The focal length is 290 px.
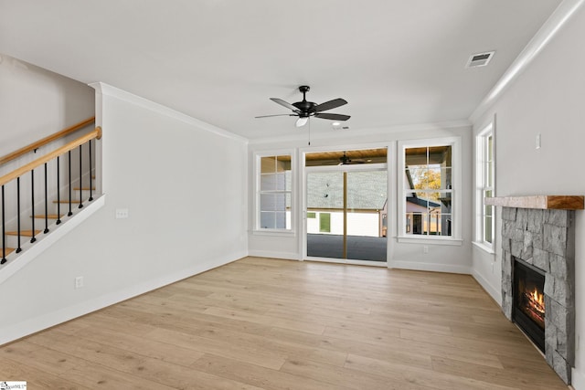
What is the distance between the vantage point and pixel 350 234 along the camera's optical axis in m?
6.00

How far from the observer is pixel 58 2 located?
203cm

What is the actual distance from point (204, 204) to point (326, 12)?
3.80 metres

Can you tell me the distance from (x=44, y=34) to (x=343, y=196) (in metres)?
4.90

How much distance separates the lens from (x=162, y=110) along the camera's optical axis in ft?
13.9

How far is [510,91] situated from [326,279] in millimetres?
3398

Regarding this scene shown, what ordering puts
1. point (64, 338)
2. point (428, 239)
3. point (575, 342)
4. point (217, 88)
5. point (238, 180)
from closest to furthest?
point (575, 342) < point (64, 338) < point (217, 88) < point (428, 239) < point (238, 180)

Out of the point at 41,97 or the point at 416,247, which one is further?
the point at 416,247

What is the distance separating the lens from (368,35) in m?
2.41

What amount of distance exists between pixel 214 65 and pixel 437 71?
2304 mm

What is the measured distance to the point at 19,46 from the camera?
2.59 meters

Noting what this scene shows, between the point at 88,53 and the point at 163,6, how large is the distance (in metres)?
1.18

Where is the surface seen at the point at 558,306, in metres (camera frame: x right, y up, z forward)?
(1.93, -0.81, 2.14)

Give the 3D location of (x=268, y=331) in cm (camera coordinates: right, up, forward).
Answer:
(-23, -131, 283)

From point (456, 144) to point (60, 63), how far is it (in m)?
5.52

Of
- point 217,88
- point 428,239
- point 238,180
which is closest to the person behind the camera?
point 217,88

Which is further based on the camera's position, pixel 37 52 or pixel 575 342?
pixel 37 52

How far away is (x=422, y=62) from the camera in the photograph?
114 inches

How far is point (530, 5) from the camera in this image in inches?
79.7

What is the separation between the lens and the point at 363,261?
18.8ft

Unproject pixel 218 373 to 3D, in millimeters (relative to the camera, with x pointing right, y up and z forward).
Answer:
(-543, -1300, 2148)

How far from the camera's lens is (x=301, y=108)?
11.4 feet

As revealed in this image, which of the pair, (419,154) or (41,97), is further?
(419,154)
